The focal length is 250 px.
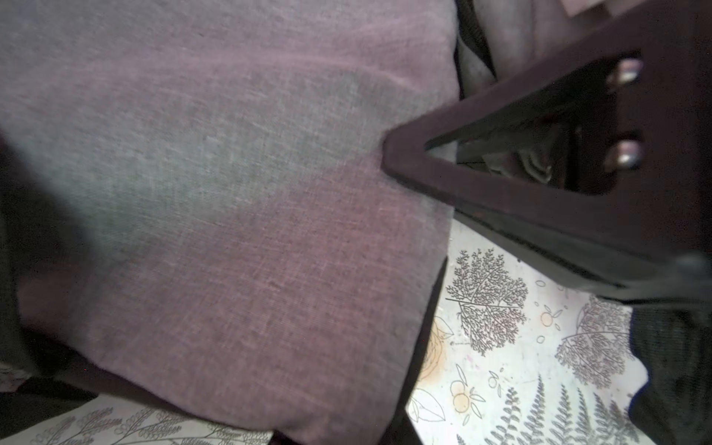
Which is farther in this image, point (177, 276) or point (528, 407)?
point (528, 407)

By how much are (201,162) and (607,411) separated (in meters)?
0.268

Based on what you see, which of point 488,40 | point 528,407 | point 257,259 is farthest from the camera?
point 528,407

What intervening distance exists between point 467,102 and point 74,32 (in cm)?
14.6

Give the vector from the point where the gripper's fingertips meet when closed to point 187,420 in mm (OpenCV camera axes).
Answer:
(-80, 38, 28)

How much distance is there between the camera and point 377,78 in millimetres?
92

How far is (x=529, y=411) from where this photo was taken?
15.3 centimetres

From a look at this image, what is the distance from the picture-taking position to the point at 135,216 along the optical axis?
0.085m

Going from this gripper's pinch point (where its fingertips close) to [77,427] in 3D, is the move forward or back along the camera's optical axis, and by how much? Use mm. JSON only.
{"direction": "forward", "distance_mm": 20}

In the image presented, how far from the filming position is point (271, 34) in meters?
0.099

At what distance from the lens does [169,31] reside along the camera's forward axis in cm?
9.7

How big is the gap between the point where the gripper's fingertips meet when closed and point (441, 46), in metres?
0.125

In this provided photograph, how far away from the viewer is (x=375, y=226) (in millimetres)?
80

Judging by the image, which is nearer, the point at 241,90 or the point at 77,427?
the point at 241,90

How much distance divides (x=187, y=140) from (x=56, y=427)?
143 mm

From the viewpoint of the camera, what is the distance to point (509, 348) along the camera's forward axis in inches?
6.17

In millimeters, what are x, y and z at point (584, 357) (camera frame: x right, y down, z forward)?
(158, 80, 165)

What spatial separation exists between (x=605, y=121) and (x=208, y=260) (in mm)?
121

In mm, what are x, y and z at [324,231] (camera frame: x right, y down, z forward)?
(-8, 1, 83)

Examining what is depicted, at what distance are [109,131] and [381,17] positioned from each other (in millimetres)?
110

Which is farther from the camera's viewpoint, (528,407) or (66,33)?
(528,407)

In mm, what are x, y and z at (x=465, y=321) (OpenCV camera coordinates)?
(73, 54, 155)

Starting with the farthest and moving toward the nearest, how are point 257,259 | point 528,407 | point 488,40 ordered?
point 528,407 → point 488,40 → point 257,259

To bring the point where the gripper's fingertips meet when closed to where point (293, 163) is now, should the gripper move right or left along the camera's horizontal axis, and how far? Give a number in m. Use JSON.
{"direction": "left", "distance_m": 0.019}

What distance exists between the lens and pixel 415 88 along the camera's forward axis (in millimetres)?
92

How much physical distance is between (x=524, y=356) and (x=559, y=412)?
1.53 inches

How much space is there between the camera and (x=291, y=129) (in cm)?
8.7
